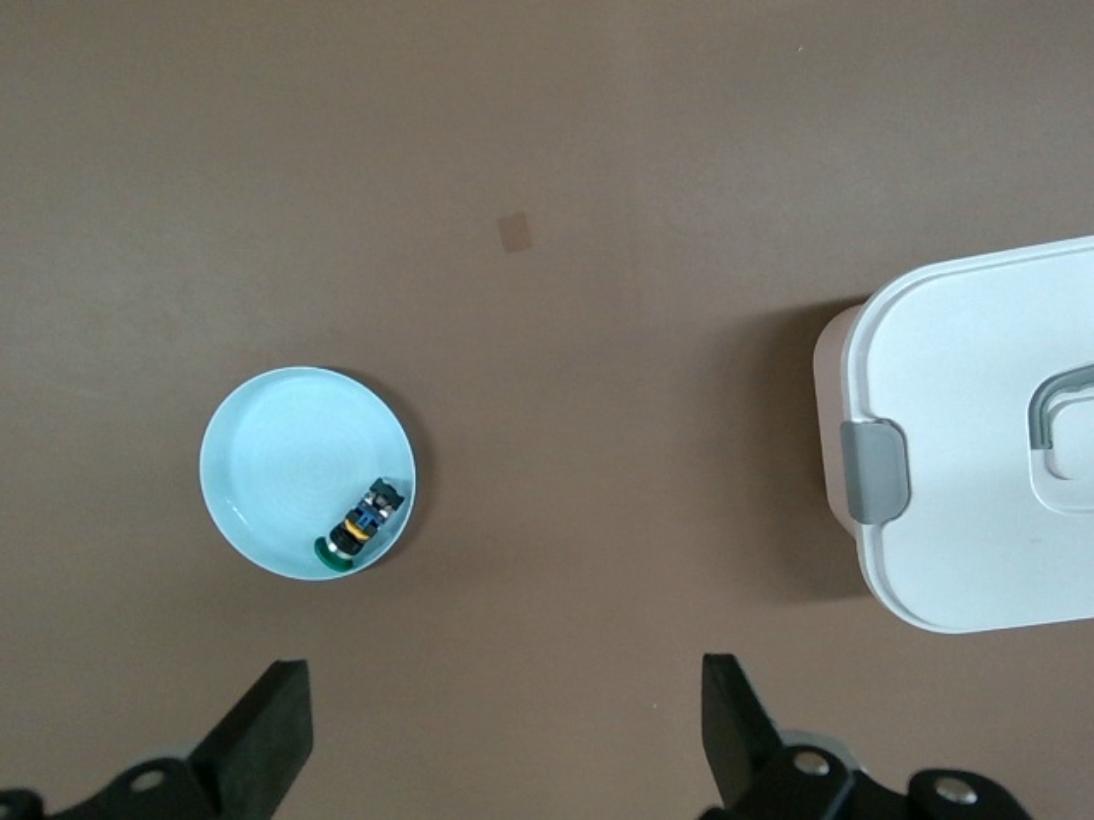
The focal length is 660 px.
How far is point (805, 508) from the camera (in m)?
0.567
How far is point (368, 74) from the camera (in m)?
0.527
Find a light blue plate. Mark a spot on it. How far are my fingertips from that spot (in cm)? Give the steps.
Where the fingertips would meet: pixel (510, 667), depth ≈ 16.4 cm
Light blue plate: pixel (298, 443), depth ≈ 57.1 cm
Ahead = object depth − fingertip depth = 57.1 − 16.4 = 40.7 cm
Right of the fingertips ≈ -20.9 cm
Down from the fingertips ≈ -4.0 cm
Straight-line distance = √(ahead² + right² + down²) = √(40.7² + (-20.9)² + (-4.0)²) = 45.9 cm
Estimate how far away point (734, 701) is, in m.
0.125
